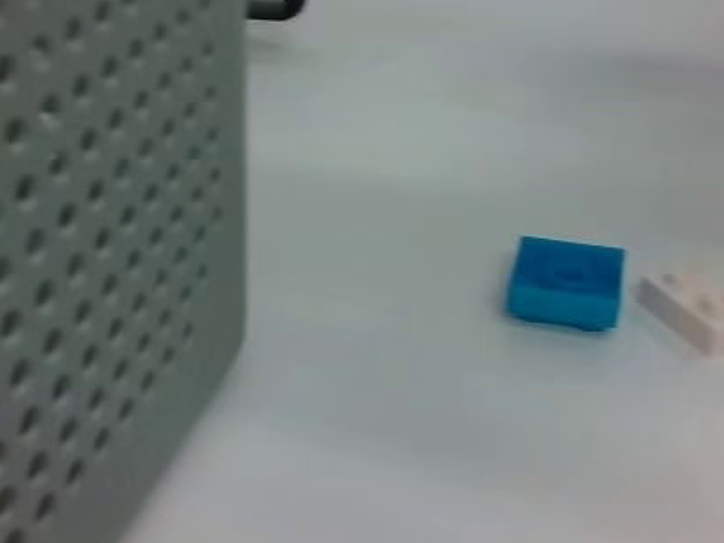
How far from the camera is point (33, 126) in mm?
175

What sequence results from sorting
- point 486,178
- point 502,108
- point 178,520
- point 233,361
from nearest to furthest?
point 178,520 < point 233,361 < point 486,178 < point 502,108

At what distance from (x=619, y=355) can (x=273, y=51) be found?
0.266 metres

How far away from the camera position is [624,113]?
1.500ft

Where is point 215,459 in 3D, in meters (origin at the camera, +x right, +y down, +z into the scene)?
(-0.036, 0.047, 0.270)

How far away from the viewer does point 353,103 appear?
46.4cm

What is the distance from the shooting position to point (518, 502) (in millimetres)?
261

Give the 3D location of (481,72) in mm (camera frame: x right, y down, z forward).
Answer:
(54, -90, 496)

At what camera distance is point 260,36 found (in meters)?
0.533

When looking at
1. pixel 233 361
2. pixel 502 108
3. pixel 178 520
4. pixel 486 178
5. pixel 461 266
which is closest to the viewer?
pixel 178 520

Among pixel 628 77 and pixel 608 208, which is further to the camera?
pixel 628 77

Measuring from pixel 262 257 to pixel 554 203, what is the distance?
0.108 metres

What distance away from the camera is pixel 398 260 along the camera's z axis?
1.163 feet

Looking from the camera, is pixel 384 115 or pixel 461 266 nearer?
pixel 461 266

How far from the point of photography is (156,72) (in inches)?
8.39

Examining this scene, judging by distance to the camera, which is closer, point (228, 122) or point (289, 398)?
point (228, 122)

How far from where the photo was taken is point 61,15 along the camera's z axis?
17.7 cm

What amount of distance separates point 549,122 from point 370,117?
7.2 cm

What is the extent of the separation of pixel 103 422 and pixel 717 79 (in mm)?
364

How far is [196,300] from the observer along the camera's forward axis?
25.1 centimetres

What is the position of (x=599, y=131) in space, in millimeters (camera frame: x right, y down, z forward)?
(94, -56, 443)

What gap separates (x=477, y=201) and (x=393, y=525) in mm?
164

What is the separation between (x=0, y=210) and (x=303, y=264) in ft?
0.608
